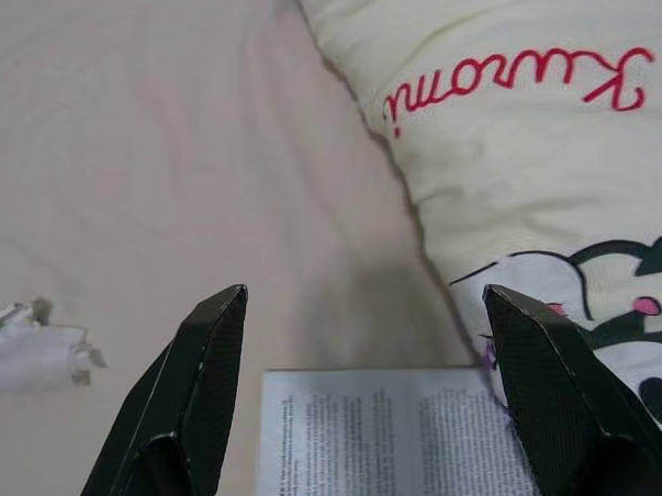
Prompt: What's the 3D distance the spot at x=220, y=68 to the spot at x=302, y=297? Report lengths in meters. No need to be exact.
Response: 0.22m

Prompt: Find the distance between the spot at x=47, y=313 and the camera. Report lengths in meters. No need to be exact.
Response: 0.32m

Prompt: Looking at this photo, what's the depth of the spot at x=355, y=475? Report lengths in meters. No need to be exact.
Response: 0.27m

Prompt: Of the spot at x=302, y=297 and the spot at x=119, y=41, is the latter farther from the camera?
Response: Yes

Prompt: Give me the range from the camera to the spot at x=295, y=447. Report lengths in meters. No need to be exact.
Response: 0.27m

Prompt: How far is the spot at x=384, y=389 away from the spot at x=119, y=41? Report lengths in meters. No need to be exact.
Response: 0.39m

